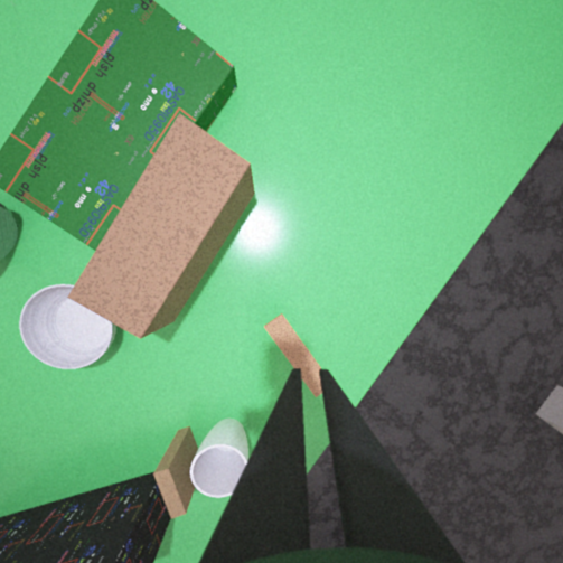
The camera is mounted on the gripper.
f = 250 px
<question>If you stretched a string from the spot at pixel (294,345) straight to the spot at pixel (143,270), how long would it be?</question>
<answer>18.1 centimetres.</answer>
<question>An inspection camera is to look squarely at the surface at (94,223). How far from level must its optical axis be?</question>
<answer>90 deg.</answer>
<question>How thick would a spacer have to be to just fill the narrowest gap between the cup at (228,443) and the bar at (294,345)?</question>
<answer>9.3 centimetres.</answer>
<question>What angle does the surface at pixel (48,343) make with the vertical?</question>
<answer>28 deg.</answer>
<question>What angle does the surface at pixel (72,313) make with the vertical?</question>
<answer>90 deg.</answer>
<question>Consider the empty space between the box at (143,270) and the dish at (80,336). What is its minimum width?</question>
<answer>1.0 centimetres.</answer>
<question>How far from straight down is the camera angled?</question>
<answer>4 deg.</answer>
